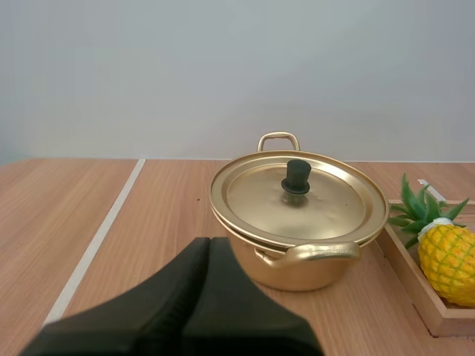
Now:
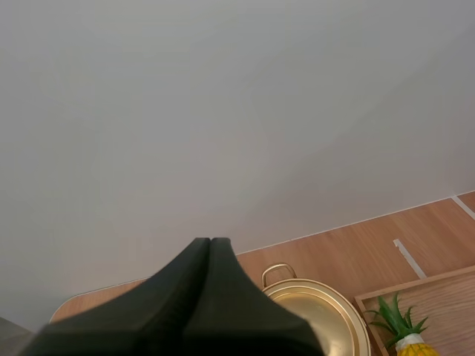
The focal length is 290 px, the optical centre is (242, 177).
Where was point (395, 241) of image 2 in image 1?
[420, 180]
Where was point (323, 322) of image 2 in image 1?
[327, 185]
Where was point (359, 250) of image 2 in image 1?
[376, 180]
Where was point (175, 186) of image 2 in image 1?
[190, 13]
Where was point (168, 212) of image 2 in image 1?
[171, 54]
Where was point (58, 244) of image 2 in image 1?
[39, 59]
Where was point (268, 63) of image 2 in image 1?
out of view
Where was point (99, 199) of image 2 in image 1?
[103, 1]
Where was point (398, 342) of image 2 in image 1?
[423, 229]
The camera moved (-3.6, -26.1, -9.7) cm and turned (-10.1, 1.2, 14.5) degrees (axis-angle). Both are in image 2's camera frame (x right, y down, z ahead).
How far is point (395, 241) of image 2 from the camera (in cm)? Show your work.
In image 1: (420, 180)
Lens distortion: small
With the camera's turn undone = (420, 180) rotated by (10.1, -1.2, -14.5) degrees = (405, 84)
Shift in y = 84 − 241 = -157 px
Pixels from centre = 84 − 177 = -93 px
Depth = (focal length × move down − pixels from centre × move ahead) ÷ shift = (290 × (-26.1) − (-93) × (-9.7)) ÷ (-157) = (-7569 − 902.1) ÷ (-157) = -8471.1 ÷ (-157) = 54.0 cm
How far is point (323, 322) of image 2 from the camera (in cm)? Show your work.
In image 1: (327, 185)
Lens distortion: small
With the camera's turn undone = (327, 185) rotated by (10.1, -1.2, -14.5) degrees = (315, 113)
Shift in y = 113 − 322 = -209 px
Pixels from centre = 113 − 177 = -64 px
Depth = (focal length × move down − pixels from centre × move ahead) ÷ shift = (290 × (-26.1) − (-64) × (-9.7)) ÷ (-209) = (-7569 − 620.8) ÷ (-209) = -8189.8 ÷ (-209) = 39.2 cm
